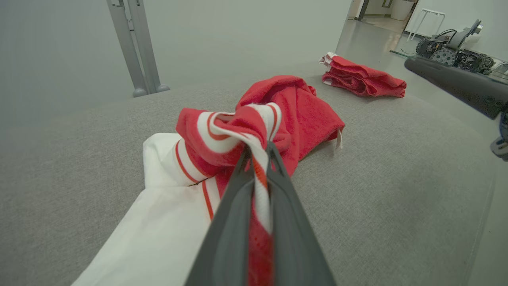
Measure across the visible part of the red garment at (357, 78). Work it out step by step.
Real size ~ 18.4 cm
Opposite edges: (328, 68), (404, 95)
Size in the image = sqrt((404 - 328)**2 + (95 - 68)**2) = 81 px
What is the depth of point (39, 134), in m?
0.24
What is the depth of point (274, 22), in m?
0.74
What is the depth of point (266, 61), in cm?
83.4
